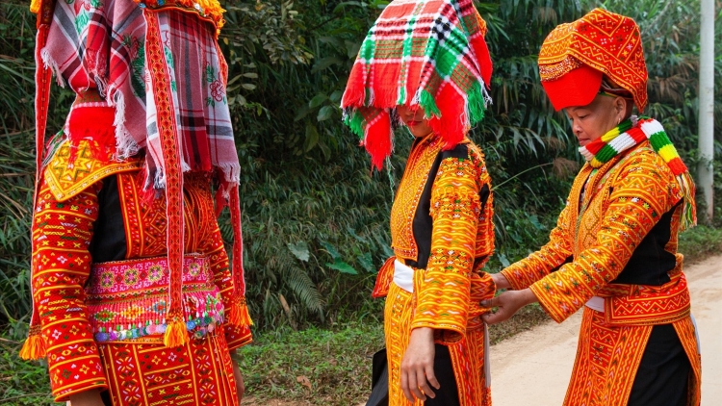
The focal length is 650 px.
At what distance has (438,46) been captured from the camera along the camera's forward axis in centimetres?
191

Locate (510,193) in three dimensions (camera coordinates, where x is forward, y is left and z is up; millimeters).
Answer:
(8469, -1945, 119)

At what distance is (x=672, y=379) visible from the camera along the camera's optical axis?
2.09 m

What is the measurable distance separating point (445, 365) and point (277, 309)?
358cm

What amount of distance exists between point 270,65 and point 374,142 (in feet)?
12.6

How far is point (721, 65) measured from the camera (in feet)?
38.3

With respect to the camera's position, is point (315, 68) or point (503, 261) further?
point (503, 261)

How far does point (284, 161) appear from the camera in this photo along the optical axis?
6.25 metres

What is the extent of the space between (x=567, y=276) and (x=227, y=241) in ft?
12.8

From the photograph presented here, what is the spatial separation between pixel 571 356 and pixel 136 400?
404 cm

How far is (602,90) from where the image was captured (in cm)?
219

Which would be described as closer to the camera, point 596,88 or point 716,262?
point 596,88

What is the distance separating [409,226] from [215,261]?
60 centimetres

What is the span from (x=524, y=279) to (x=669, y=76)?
10062 millimetres

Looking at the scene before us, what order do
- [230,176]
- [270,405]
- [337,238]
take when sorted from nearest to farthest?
[230,176] → [270,405] → [337,238]

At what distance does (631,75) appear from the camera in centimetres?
216

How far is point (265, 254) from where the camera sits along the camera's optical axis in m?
5.46

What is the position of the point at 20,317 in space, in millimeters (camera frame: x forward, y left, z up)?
(4266, 2228, -753)

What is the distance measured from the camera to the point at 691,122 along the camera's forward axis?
11375mm

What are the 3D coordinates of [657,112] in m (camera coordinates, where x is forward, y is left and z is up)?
(10.58, -4.82, 1.48)

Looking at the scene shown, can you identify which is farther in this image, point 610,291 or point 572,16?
point 572,16

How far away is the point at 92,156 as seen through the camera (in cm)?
164

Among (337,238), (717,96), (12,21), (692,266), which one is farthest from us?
(717,96)
